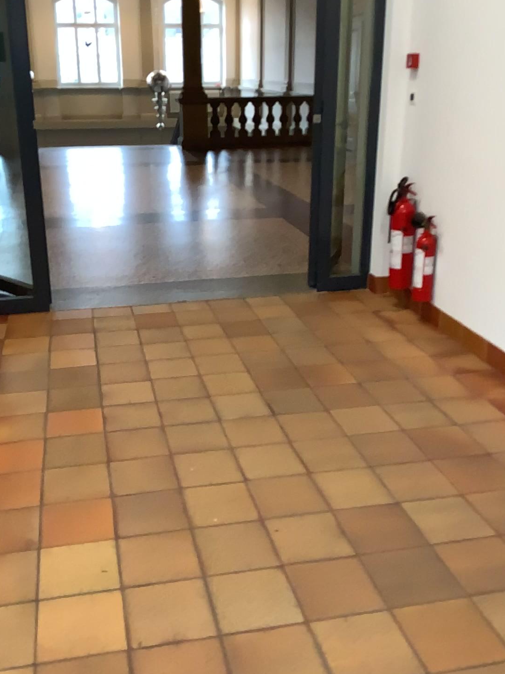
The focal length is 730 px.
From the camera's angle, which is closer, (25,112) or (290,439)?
(290,439)

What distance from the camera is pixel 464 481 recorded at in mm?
2860

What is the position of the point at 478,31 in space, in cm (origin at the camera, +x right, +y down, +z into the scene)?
(115, -154, 367)

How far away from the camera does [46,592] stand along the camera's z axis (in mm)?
2221

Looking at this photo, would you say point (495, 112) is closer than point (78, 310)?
Yes

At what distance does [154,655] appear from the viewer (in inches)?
79.1

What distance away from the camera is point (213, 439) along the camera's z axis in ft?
10.2

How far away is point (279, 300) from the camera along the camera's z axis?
15.9 feet

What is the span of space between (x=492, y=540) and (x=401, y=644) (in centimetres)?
61

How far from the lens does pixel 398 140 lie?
184 inches

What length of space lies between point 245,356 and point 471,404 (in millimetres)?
1194

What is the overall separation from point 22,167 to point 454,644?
3466 mm

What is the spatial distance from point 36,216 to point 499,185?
8.90ft

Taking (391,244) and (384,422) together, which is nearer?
(384,422)

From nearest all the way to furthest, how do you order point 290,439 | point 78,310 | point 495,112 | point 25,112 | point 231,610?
1. point 231,610
2. point 290,439
3. point 495,112
4. point 25,112
5. point 78,310

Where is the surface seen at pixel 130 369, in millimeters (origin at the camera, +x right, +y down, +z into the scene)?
(-632, 169, 3781)

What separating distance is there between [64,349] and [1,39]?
1804 mm

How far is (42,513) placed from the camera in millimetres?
2598

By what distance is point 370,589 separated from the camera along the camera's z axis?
2.29 metres

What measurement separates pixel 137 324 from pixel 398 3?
2533 mm

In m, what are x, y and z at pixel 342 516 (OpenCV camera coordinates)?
(0.32, 0.63, 2.63)

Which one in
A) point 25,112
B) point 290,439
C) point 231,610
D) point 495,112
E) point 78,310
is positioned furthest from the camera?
point 78,310

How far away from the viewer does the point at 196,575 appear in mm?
2317
